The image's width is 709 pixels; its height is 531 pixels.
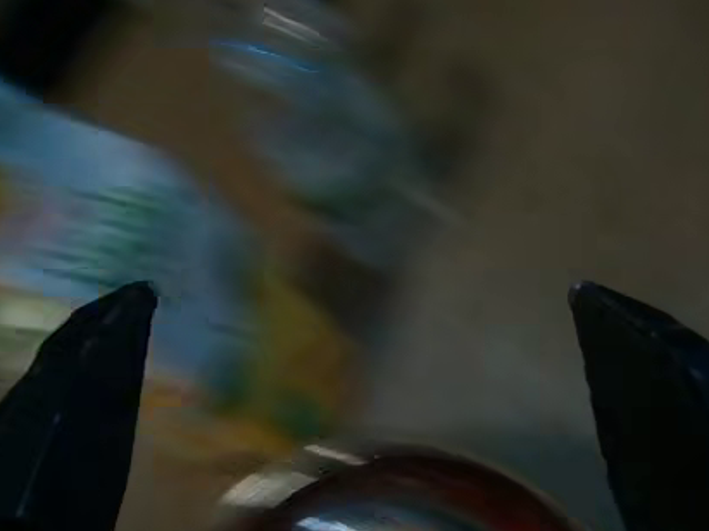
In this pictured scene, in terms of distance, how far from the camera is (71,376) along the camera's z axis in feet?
0.259

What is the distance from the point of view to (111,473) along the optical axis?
0.284 feet

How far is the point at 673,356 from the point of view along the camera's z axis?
85mm

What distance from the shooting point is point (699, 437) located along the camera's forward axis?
0.078m

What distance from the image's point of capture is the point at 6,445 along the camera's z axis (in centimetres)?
7.1

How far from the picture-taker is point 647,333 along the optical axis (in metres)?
0.089

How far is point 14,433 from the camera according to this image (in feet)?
0.237

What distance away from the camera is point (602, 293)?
10.6cm
